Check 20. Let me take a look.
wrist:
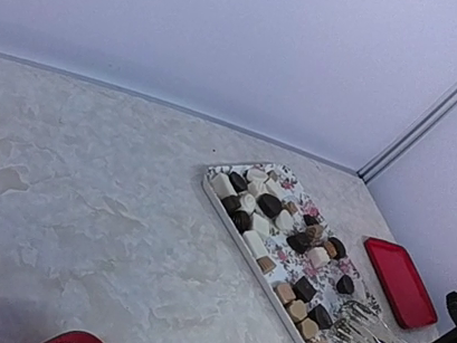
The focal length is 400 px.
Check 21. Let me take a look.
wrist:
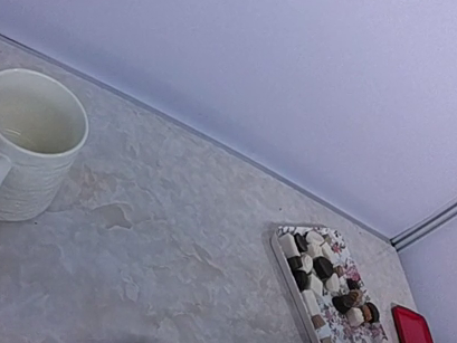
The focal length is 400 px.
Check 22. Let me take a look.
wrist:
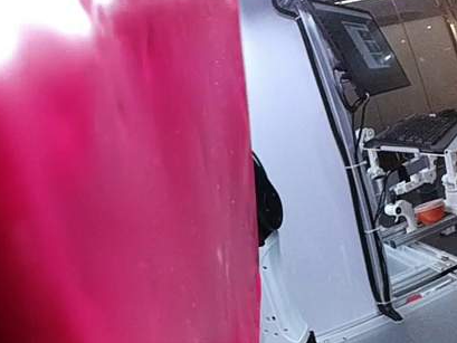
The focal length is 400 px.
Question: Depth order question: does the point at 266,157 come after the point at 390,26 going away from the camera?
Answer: No.

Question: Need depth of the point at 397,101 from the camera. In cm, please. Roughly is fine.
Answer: 399

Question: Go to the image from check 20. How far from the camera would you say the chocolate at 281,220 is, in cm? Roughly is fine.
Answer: 53

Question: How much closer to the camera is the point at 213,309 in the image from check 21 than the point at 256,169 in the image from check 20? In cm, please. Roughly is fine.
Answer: 19

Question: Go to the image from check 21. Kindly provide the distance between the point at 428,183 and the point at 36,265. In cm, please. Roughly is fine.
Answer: 81

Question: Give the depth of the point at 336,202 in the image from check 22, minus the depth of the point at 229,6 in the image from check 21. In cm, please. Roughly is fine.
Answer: 36

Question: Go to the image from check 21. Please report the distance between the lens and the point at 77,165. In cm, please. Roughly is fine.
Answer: 38

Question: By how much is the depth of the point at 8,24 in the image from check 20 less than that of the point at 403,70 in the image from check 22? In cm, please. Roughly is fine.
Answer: 38

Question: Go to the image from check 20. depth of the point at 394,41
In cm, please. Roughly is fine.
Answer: 66

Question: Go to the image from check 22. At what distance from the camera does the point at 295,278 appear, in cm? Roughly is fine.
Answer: 83

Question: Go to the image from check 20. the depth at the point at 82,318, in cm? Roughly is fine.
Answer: 28

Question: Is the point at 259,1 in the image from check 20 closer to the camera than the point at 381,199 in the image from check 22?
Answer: Yes.

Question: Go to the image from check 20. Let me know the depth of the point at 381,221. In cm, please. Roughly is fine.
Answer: 83

